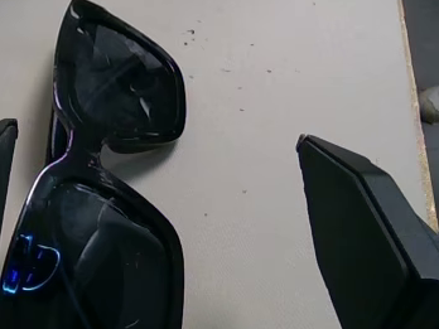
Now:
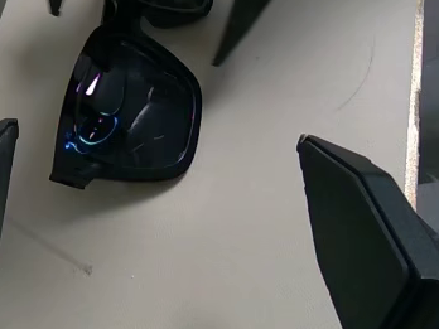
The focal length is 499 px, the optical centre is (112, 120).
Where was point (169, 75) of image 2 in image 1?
[140, 228]
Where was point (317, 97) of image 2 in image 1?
hidden
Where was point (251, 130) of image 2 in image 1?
[246, 296]
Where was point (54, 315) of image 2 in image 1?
out of view
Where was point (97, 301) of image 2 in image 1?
out of view
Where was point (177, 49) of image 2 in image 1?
[144, 180]
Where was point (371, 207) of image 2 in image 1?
on the gripper
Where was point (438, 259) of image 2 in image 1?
on the gripper
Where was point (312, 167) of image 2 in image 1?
on the gripper
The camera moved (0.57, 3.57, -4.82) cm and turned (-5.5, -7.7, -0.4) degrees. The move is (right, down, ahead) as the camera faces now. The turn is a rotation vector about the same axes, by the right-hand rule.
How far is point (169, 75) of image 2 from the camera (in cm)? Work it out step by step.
Match in image 1: (140, 228)
Lens distortion: small
Corrected for the turn = (140, 228) rotated by (5.5, 7.7, 0.4) degrees = (207, 180)
Shift in y = 180 − 75 = 105 px
Pixels from centre = 180 − 120 = 60 px
Depth = (focal length × move down − pixels from centre × move ahead) / shift = (499 × 3.57 − 60 × (-4.82)) / 105 = (1781.43 − (-289.2)) / 105 = 2070.63 / 105 = 19.7 cm
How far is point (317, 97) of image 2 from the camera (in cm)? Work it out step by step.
Match in image 1: hidden, so can't triangulate
Depth by eye ≈ 20.3 cm
